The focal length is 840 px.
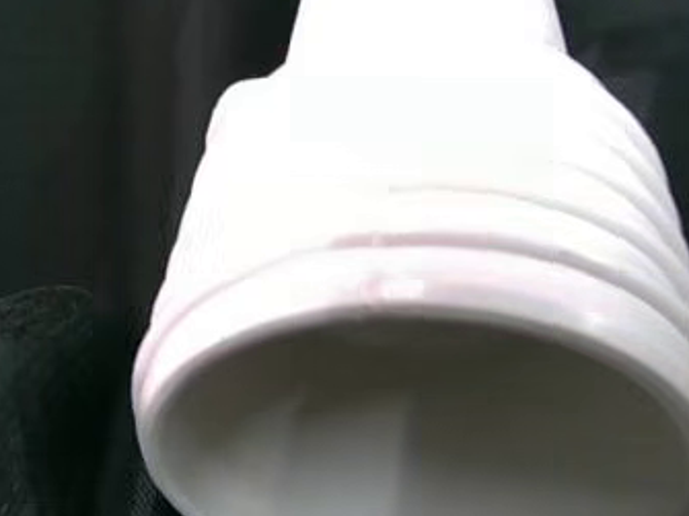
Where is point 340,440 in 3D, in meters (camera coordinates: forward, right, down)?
(0.082, -0.001, 0.018)

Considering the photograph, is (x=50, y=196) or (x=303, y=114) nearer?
(x=303, y=114)

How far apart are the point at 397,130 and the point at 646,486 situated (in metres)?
0.037

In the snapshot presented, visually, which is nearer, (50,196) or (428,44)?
(428,44)

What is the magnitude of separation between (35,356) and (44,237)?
4.6cm

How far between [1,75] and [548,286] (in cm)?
10.7

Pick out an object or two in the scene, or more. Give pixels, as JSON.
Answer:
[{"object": "loose leg", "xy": [424, 344]}]

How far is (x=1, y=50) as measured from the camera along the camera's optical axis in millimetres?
136

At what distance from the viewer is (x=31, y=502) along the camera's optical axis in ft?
0.224

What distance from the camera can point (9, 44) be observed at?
13.6 centimetres

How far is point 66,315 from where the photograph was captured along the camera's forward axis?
0.256 feet

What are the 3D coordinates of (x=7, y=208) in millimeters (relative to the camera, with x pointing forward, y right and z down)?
(115, -48, -7)

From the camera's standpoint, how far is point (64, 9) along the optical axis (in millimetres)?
143

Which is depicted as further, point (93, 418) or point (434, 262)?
point (93, 418)

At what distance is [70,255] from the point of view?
0.368ft

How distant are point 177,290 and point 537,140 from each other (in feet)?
0.100

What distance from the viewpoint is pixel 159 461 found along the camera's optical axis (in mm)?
70

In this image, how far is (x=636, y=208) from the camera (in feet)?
0.217
